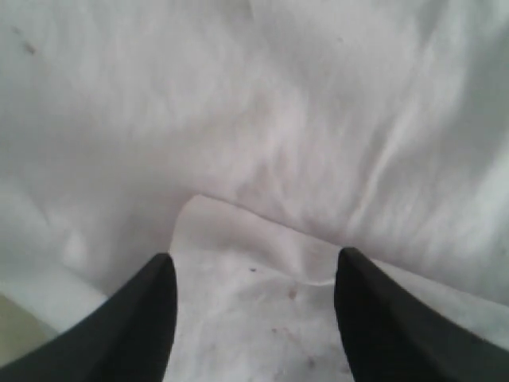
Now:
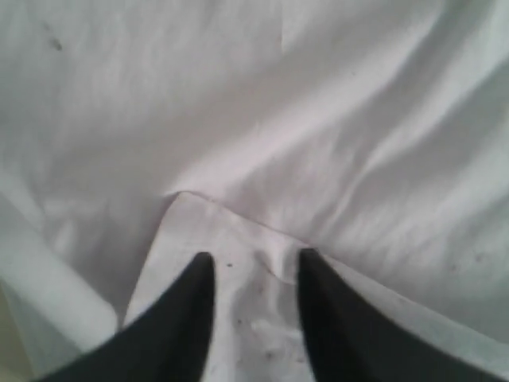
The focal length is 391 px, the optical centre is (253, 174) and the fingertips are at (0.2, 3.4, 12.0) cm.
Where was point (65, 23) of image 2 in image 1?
[33, 26]
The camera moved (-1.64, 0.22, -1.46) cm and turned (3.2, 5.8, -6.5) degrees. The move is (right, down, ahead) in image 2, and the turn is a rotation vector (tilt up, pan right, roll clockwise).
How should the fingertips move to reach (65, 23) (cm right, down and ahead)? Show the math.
Match in image 1: (33, 26)
Lens distortion: small
Corrected for the turn = (33, 26) rotated by (-3.2, -5.8, 6.5) degrees = (2, 15)
Parallax in x = 2 − 65 = -63 px
Pixels from centre = 2 − 253 = -251 px
Depth = (focal length × move right − pixels from centre × move ahead) / parallax = (391 × (-1.64) − (-251) × (-1.46)) / (-63) = (-641.24 − 366.46) / (-63) = -1007.7 / (-63) = 16.0 cm
Right of the camera = (x − centre x) × depth / focal length = (65 − 253) × 16.0 / 391 = -7.7 cm
Down from the camera = (y − centre y) × depth / focal length = (23 − 174) × 16.0 / 391 = -6.2 cm
Offset = (right, down, depth) − fingertips = (-7.7, -6.2, 16.0) − (0.2, 3.4, 12.0) = (-7.9, -9.6, 4.0) cm
Between the fingers? no
